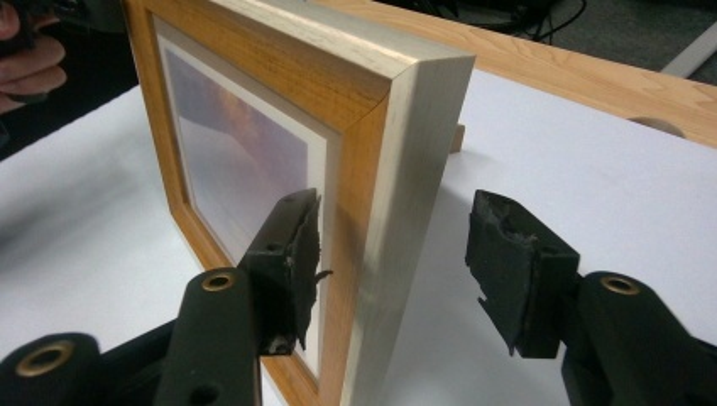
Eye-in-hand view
### closer to camera: pixel (175,268) or pixel (180,379)? Use a full sentence.
Between pixel (175,268) and pixel (180,379), the one more in the foreground is pixel (180,379).

### closer to camera: pixel (663,105) or pixel (171,146)? Use a full sentence.
Between pixel (663,105) and pixel (171,146), the one more in the foreground is pixel (171,146).

### closer to camera: pixel (181,158) or pixel (613,220)? Use a full sentence.
Between pixel (181,158) and pixel (613,220), the one more in the foreground is pixel (613,220).

### So how far away from us is pixel (185,224) in this picture? (Unit: centimeters) Round it. Use a full sentence.
The camera is separated from pixel (185,224) by 30 cm.

